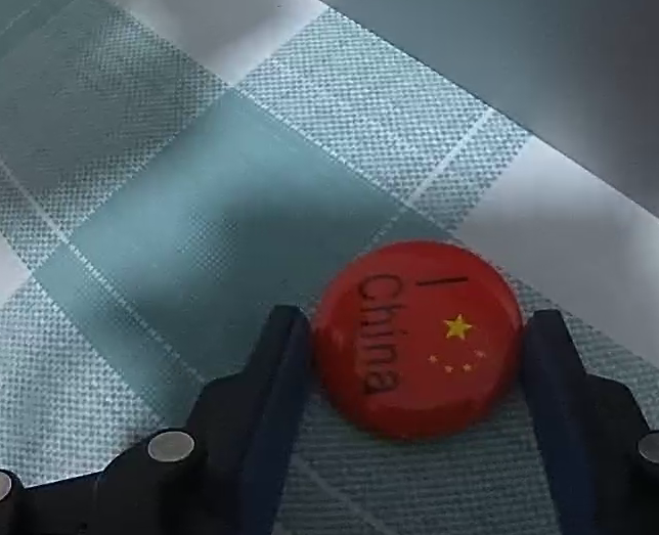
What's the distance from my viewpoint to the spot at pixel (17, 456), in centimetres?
It's about 12.5 centimetres away.
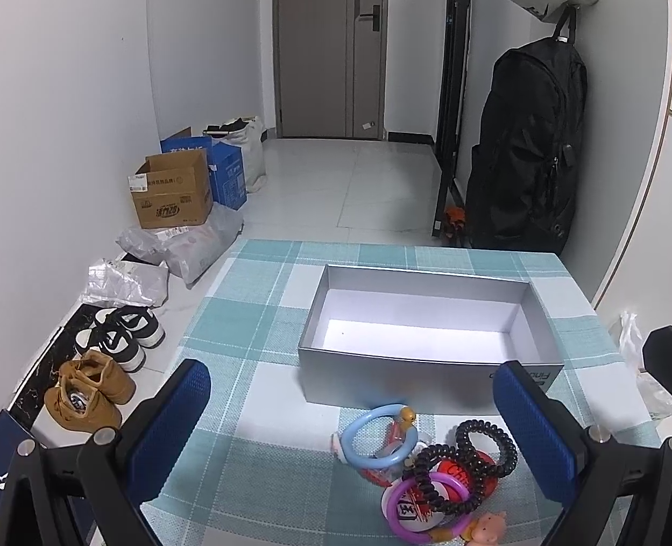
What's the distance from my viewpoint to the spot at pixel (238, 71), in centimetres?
It's about 175.3 centimetres away.
